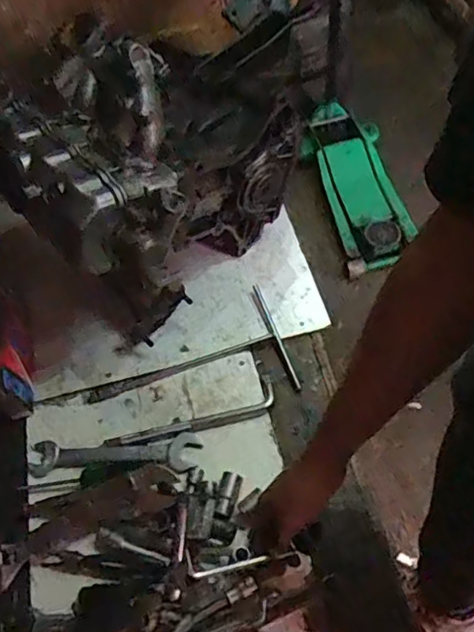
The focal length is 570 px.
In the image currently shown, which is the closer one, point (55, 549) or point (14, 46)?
point (55, 549)

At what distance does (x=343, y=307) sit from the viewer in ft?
5.632

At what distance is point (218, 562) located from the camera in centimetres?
71.7

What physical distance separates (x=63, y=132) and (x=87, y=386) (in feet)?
1.260

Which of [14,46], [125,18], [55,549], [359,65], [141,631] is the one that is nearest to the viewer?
[141,631]

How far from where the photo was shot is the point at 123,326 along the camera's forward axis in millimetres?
928

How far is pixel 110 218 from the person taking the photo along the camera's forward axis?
2.309 feet

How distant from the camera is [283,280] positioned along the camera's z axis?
97.0cm

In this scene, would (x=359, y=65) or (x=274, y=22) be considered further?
(x=359, y=65)

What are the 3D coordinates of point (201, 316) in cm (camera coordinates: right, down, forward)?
(-5.9, 0.0, 93.9)

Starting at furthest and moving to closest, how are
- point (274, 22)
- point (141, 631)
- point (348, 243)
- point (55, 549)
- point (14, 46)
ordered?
1. point (348, 243)
2. point (14, 46)
3. point (274, 22)
4. point (55, 549)
5. point (141, 631)

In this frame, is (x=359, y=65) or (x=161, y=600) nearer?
(x=161, y=600)

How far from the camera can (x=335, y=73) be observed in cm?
195.7

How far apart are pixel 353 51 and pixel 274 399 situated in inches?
62.27

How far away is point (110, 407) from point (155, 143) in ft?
1.309

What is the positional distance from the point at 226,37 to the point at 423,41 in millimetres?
1291

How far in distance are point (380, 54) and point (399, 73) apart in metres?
0.113

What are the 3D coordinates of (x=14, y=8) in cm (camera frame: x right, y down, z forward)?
(-40.2, -55.7, 101.0)

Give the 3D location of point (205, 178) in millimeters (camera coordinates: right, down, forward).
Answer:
(-44, -194, 799)

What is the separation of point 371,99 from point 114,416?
1.675 metres

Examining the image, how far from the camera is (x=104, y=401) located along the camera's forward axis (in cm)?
87.4

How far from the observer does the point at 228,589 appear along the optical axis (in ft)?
2.285

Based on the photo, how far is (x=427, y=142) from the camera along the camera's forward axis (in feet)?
7.108
